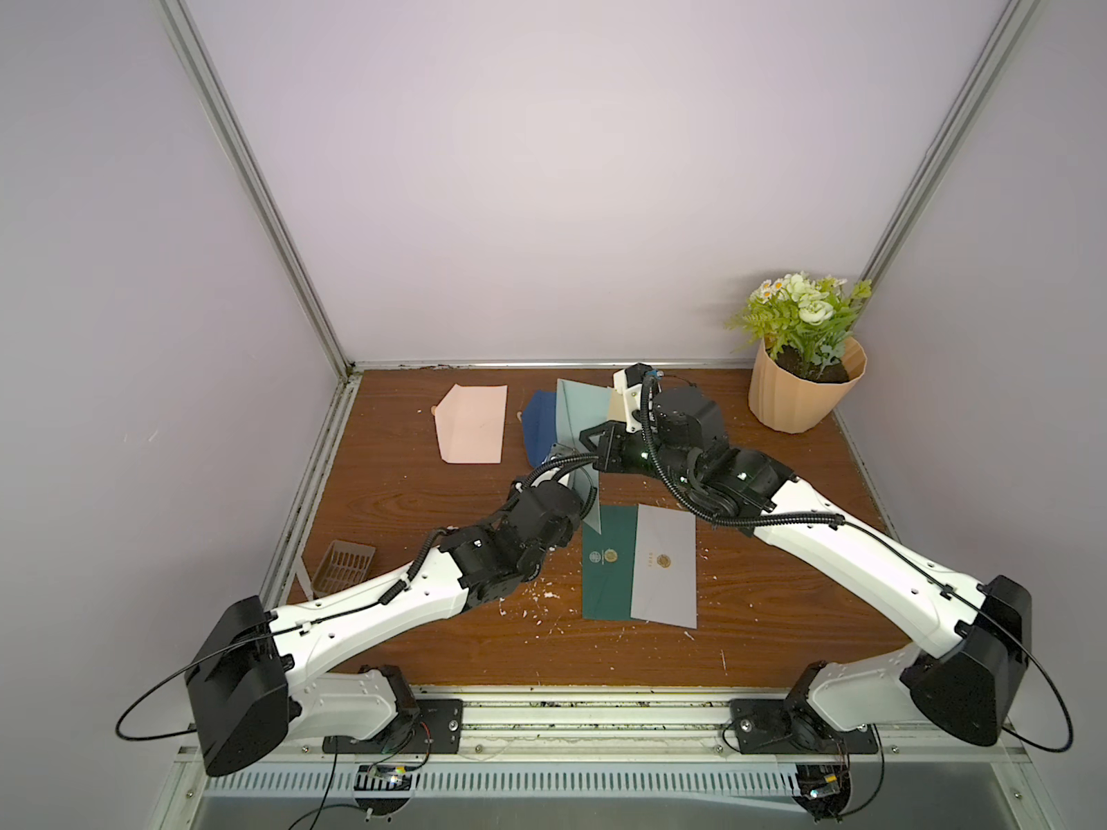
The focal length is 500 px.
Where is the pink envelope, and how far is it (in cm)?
(470, 420), 112.9 cm
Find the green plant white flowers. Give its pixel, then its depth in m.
(804, 317), 0.899 m
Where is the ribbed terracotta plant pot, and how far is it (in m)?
(785, 401), 1.009 m
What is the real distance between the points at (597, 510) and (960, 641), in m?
0.42
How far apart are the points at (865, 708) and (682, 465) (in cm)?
33.9
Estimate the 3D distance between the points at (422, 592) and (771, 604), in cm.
64.3
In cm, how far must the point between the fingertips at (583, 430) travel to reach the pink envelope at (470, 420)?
45.7
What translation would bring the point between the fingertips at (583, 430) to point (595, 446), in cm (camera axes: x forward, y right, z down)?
-3.5, 1.4, 2.1
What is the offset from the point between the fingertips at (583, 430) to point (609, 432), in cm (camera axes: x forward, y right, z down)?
-9.8, 2.6, -0.1
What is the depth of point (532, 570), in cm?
61.1
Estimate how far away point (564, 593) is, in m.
0.88
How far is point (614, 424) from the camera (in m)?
0.63
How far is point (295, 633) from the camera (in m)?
0.44
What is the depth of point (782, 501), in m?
0.50
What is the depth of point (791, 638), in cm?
83.1
